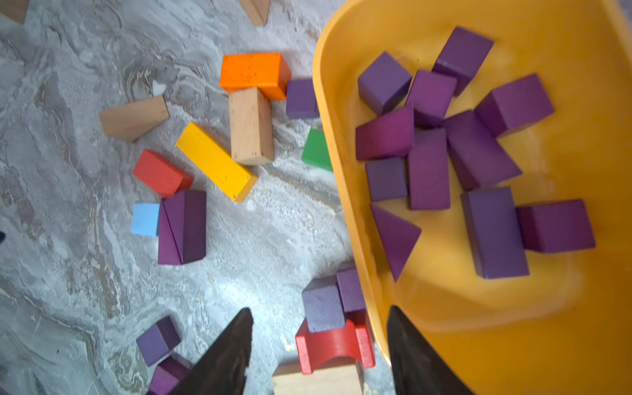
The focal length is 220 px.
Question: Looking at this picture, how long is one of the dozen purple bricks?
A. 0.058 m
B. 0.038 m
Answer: A

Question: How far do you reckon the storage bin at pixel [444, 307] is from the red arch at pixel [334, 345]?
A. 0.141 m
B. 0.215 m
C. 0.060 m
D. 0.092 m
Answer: D

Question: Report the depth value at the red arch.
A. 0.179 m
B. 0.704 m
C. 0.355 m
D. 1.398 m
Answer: A

